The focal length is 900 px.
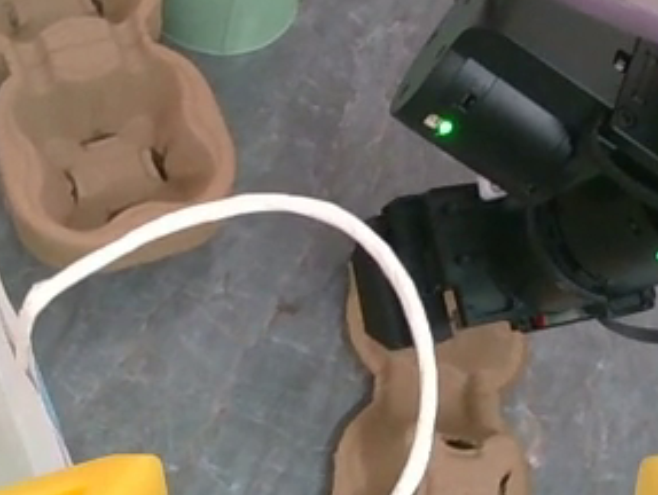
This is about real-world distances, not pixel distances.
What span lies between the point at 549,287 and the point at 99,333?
23.9 centimetres

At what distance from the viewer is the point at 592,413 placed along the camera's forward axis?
1.688ft

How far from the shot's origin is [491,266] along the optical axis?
369 millimetres

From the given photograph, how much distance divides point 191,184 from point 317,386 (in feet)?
0.412

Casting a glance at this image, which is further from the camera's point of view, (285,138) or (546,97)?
(285,138)

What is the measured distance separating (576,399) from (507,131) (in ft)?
0.916

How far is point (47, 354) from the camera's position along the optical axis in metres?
0.464

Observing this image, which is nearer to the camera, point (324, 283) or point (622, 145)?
point (622, 145)

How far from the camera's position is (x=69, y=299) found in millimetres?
477

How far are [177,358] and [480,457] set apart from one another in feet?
0.527

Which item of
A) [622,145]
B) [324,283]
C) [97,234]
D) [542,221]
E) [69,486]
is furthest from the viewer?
[324,283]

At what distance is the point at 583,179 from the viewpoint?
0.947 feet

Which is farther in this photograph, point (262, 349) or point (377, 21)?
point (377, 21)

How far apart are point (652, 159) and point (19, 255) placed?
0.339 meters

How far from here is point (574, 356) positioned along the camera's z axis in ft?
1.724

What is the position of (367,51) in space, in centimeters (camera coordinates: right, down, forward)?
(2.6, -12.8, 58.0)

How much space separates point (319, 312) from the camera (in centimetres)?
50.3

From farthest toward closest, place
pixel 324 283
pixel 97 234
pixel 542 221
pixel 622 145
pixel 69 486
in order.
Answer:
pixel 324 283, pixel 97 234, pixel 542 221, pixel 622 145, pixel 69 486

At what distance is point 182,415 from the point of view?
1.531 ft

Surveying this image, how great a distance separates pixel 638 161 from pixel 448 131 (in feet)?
0.199

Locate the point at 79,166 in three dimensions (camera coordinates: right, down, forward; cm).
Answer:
(-12.7, -4.2, 46.7)

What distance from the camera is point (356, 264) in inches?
16.74

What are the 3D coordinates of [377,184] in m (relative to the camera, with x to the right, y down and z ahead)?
(0.030, -0.039, 0.542)
